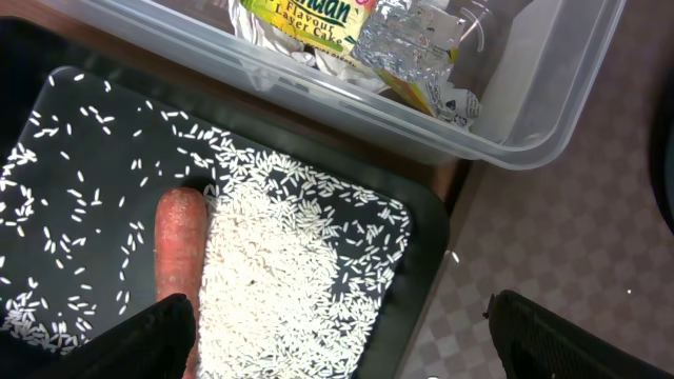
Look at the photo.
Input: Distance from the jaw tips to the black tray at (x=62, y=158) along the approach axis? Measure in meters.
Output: 0.126 m or so.
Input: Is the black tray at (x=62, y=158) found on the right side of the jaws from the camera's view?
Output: no
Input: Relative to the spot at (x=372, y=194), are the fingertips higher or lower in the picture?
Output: The fingertips are lower in the picture.
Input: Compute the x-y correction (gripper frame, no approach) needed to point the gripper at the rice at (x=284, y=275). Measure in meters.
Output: In the gripper frame, pointing the fingers straight at the rice at (x=284, y=275) calls for a shift of 0.033 m to the left and 0.066 m down.
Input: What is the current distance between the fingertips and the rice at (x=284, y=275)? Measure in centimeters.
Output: 11.9 cm, roughly.
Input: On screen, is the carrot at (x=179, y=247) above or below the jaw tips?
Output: The carrot at (x=179, y=247) appears above the jaw tips in the image.
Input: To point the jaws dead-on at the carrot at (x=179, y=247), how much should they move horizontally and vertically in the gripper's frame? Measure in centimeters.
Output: Move 8.6 cm to the left and 3.8 cm down.
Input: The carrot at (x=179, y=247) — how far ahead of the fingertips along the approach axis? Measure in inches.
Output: I'd say 3.2 in.
